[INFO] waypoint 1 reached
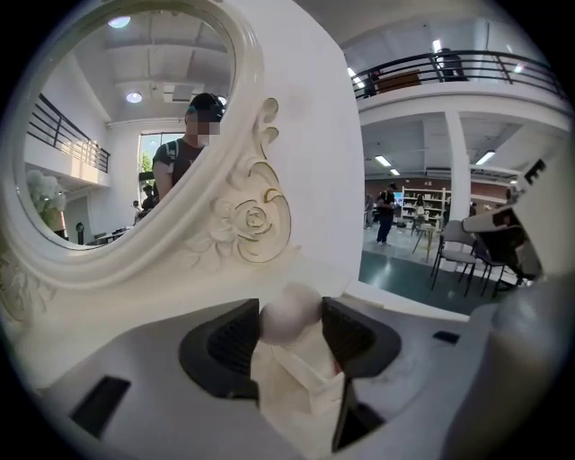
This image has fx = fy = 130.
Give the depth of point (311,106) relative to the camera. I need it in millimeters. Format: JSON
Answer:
{"result_mm": 323}
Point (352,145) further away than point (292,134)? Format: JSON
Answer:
{"result": true}
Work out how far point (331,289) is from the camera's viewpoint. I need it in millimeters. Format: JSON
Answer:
{"result_mm": 181}
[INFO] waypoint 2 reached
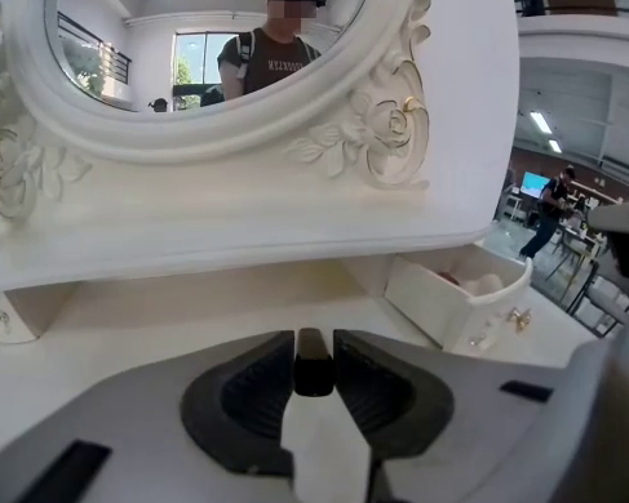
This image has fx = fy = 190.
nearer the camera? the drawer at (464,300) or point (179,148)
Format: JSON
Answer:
{"result": "drawer at (464,300)"}
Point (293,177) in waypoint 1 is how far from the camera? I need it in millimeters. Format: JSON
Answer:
{"result_mm": 322}
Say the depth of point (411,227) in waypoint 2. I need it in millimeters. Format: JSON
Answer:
{"result_mm": 172}
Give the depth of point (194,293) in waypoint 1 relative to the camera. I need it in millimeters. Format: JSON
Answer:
{"result_mm": 171}
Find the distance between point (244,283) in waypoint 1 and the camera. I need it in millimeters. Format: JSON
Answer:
{"result_mm": 218}
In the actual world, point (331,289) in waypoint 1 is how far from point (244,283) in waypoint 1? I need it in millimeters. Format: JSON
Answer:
{"result_mm": 142}
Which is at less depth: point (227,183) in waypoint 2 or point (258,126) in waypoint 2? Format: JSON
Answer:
{"result": "point (258,126) in waypoint 2"}
